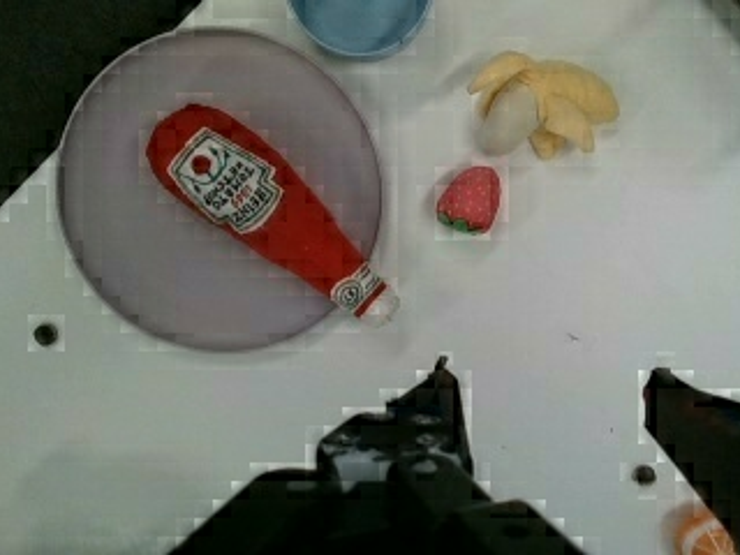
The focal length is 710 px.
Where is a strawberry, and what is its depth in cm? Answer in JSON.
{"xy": [470, 200], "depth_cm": 54.7}
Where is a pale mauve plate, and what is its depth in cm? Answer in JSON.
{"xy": [135, 267], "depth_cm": 54.9}
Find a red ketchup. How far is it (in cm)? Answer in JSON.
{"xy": [253, 202], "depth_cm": 52.1}
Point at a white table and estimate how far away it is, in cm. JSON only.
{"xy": [563, 267], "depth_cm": 57.1}
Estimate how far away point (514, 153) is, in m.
0.58
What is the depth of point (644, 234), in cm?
57.3
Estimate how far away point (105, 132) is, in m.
0.53
